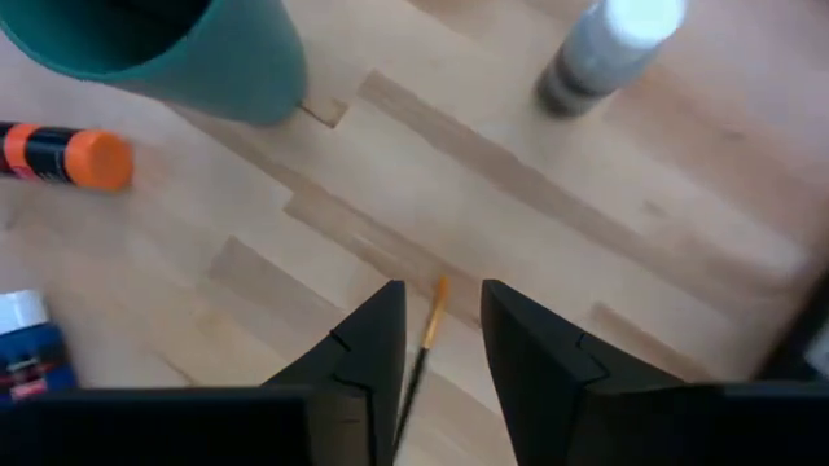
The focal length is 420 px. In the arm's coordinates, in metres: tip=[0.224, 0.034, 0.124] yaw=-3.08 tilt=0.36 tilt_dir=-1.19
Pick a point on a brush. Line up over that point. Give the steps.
Brush: pixel (421, 356)
Spot straight below the gripper: (458, 256)
Error right in the image ≈ -0.022 m
Error up in the image ≈ -0.060 m
Image right, in the arm's axes = (cos(yaw), sin(yaw)) = (cos(-3.08), sin(-3.08)) = (-0.998, -0.062)
Image up, in the arm's axes = (-sin(yaw), cos(yaw)) = (0.062, -0.998)
Move = error right * image right + error up * image up = -0.022 * (-0.998, -0.062) + (-0.060) * (0.062, -0.998) = (0.018, 0.061) m
Target = tip + move = (0.224, 0.034) + (0.018, 0.061) = (0.242, 0.095) m
Length of the move = sqrt(0.018^2 + 0.061^2) = 0.064 m
Already lined up (within 0.02 m)? 0.064 >= 0.02, so no
